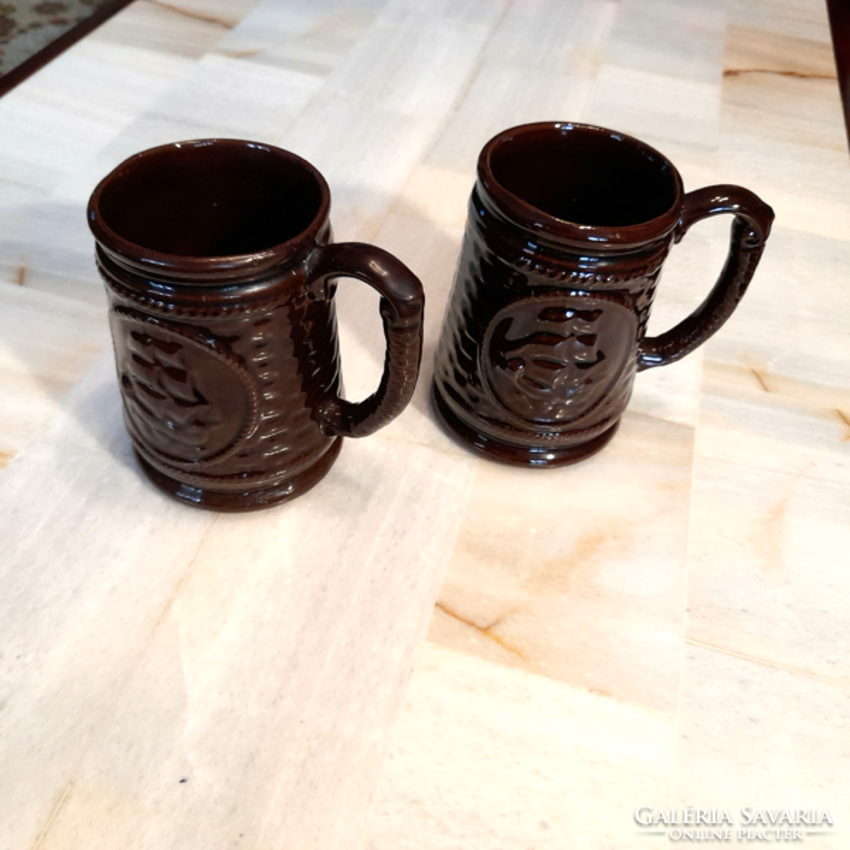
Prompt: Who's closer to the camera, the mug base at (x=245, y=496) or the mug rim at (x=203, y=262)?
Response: the mug rim

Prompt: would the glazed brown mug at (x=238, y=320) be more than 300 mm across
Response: no

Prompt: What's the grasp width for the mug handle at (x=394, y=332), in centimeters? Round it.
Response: approximately 4 cm

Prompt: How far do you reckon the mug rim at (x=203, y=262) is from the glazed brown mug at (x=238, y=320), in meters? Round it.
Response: approximately 0.03 m

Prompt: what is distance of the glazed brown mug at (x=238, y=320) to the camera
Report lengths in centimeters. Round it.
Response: approximately 47 cm

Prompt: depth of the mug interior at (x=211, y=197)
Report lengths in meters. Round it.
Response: approximately 0.53 m

